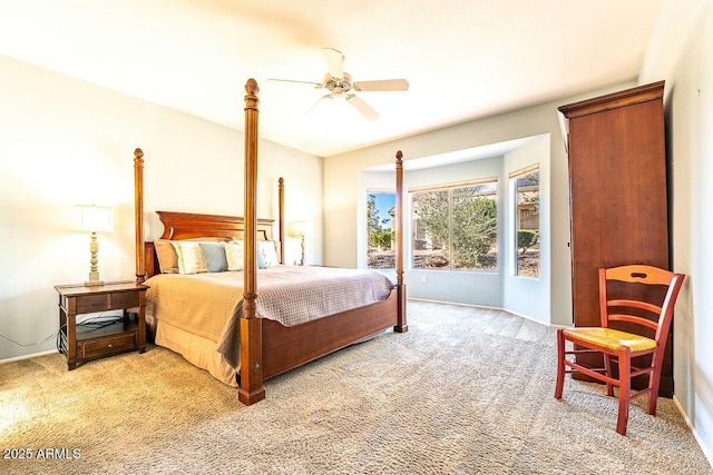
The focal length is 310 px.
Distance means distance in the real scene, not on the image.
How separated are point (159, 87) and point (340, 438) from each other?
147 inches

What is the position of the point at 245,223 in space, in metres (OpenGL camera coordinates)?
(-0.74, 0.10, -2.07)

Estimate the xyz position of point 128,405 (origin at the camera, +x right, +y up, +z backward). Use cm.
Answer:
(-148, -109, -201)

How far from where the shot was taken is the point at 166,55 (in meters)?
2.72

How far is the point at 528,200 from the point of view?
174 inches

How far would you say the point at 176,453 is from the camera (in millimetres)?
1551

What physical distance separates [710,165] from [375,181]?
179 inches

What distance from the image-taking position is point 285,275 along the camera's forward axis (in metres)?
3.22

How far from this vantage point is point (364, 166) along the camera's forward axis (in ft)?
18.3

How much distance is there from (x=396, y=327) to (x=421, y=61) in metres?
2.80

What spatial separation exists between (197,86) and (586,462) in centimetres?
426

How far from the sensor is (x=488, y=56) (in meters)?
2.77

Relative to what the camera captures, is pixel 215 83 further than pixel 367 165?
No

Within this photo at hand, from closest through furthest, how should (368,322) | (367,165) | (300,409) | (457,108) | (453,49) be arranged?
(300,409) → (453,49) → (368,322) → (457,108) → (367,165)

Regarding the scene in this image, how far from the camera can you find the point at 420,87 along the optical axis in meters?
3.35

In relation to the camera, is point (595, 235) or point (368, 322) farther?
point (368, 322)

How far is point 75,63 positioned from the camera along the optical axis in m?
2.86

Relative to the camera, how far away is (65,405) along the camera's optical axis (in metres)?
2.00

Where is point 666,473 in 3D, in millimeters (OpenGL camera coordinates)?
(1399, -1065, -1395)

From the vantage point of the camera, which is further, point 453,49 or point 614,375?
point 453,49

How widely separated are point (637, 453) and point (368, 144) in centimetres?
485

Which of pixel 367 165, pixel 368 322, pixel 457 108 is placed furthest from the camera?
pixel 367 165

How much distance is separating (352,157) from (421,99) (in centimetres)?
225
